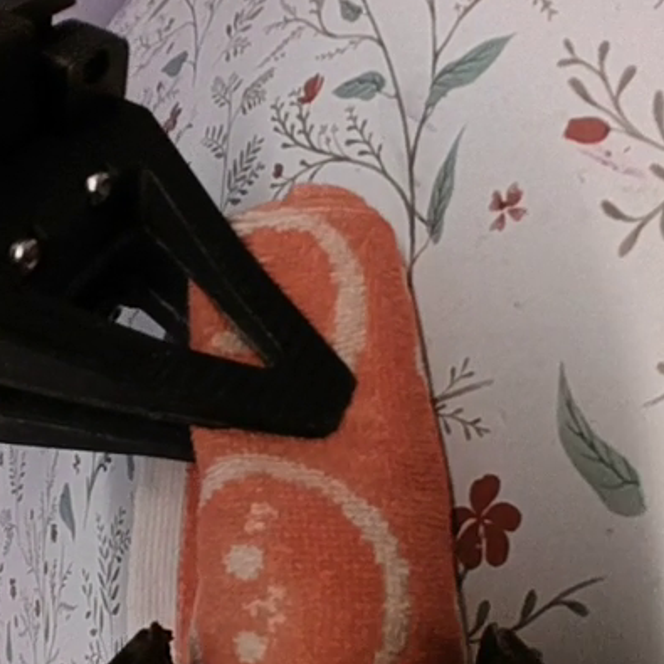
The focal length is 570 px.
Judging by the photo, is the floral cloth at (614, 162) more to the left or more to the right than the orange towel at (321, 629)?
Right.
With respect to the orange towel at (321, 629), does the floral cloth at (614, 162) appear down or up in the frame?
Up.
